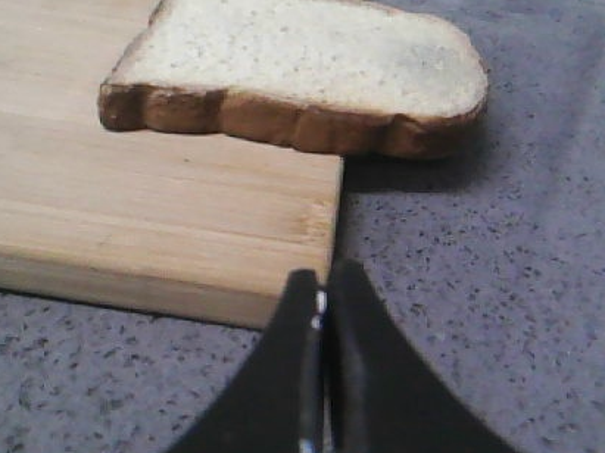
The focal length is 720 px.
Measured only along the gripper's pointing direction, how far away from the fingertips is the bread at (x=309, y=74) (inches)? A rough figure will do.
around 6 inches
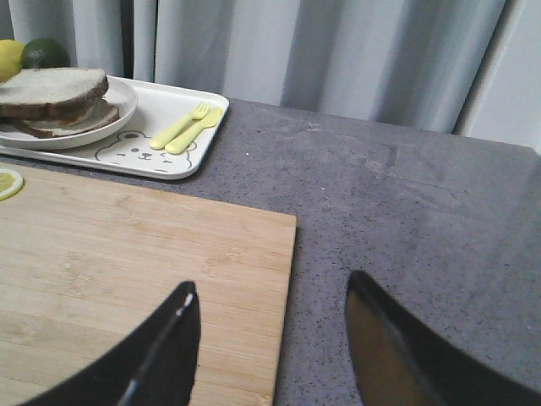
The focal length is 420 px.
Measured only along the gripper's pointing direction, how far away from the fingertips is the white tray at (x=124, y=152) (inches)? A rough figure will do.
around 16 inches
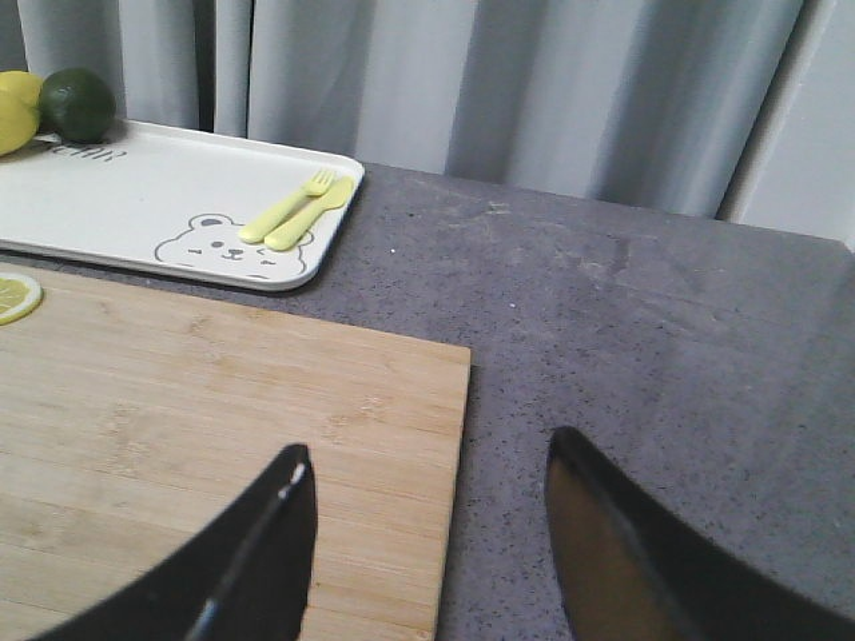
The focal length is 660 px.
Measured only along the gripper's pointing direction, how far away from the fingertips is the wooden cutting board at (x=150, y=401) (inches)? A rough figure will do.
around 9 inches
